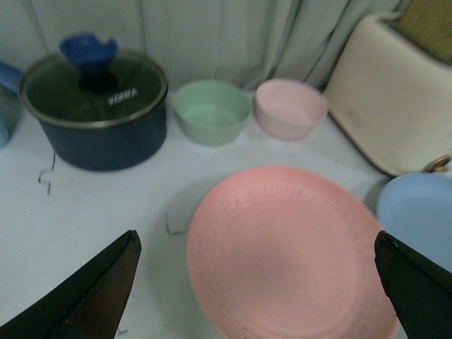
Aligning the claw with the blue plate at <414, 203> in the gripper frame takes 10.4 inches right and 6.6 inches down.
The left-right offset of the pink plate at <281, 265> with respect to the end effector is 2.1 inches right.
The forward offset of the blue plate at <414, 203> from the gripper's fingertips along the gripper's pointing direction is 9.8 inches.
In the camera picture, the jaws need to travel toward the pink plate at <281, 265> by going down.
